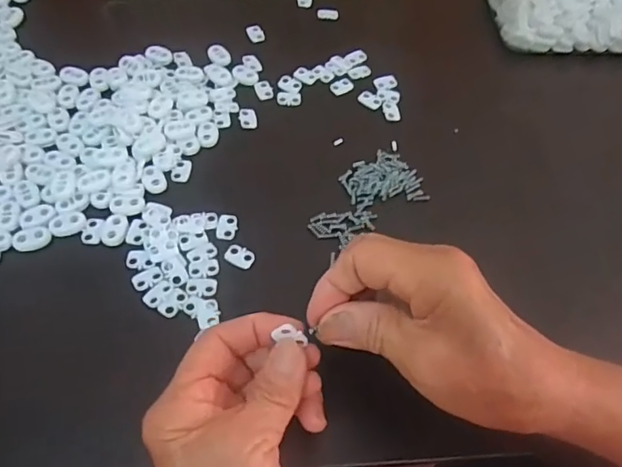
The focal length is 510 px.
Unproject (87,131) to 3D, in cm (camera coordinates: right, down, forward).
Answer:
(-16.3, -7.5, 37.3)

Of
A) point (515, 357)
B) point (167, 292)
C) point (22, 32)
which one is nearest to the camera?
point (515, 357)

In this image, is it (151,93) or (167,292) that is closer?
(167,292)

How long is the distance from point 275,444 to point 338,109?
271mm

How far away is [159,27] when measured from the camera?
1.463 ft

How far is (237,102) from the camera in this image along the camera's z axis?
0.40 m

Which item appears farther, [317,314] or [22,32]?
[22,32]

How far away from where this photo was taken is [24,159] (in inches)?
14.00

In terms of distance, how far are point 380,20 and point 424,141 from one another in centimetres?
14.3

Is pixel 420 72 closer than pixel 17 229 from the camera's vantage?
No

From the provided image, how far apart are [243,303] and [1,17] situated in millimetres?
339

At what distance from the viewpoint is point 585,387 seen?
216 mm

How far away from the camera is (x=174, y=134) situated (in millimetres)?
374

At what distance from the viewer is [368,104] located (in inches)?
16.32

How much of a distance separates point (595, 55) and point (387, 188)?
26.3 centimetres

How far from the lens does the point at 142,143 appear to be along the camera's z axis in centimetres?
36.5

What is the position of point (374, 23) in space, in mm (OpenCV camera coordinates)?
(57, -191, 465)

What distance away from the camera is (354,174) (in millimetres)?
371

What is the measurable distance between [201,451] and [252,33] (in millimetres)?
356

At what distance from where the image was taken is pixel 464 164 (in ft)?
1.28

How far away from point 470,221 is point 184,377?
23.9 cm

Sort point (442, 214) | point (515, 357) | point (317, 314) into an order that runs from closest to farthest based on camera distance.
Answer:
1. point (515, 357)
2. point (317, 314)
3. point (442, 214)

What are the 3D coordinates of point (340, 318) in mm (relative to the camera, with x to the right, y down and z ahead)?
(14, 40, 241)
